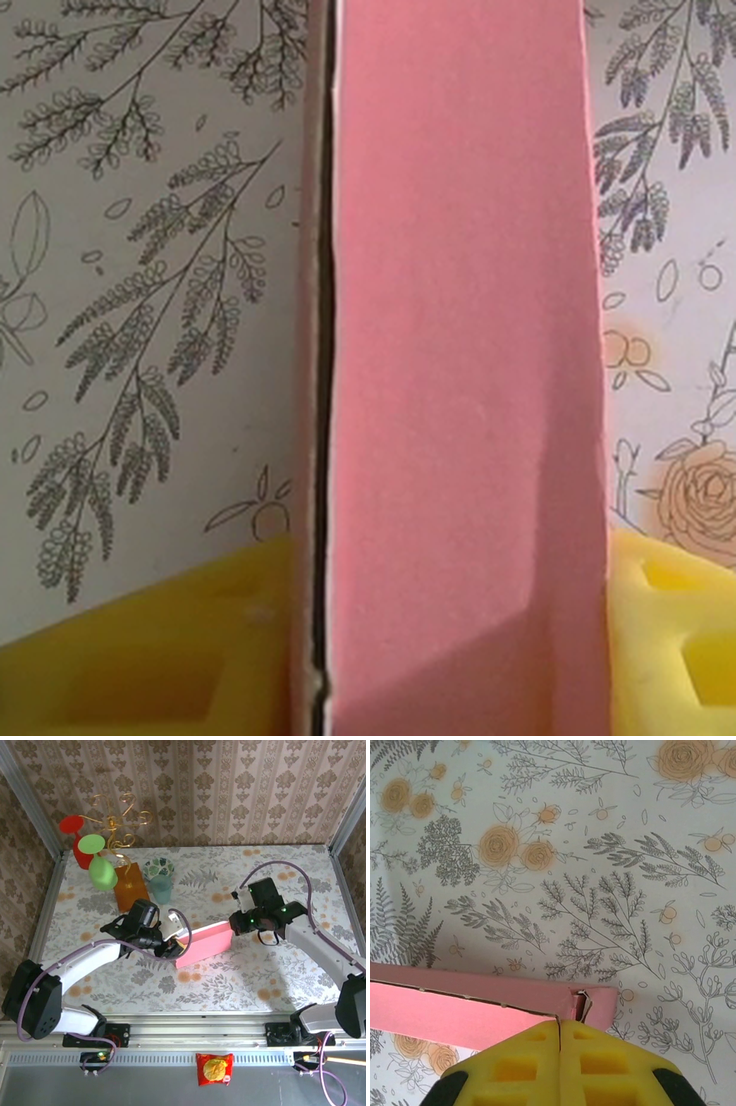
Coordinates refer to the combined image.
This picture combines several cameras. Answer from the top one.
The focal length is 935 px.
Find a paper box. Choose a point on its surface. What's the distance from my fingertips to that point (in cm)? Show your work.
Where the fingertips would meet: at (454, 583), depth ~ 9.4 cm
Paper box: at (440, 266), depth ~ 8.4 cm
Ahead = object depth - fingertip depth = 8.4 - 9.4 = -1.0 cm
Right of the fingertips ~ -0.1 cm
Down from the fingertips ~ -3.2 cm
Straight-line distance = sqrt(ahead**2 + right**2 + down**2) = sqrt((-1.0)**2 + (-0.1)**2 + (-3.2)**2) = 3.4 cm
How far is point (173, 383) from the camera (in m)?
0.208
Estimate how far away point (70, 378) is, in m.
0.206
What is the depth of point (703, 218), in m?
0.236
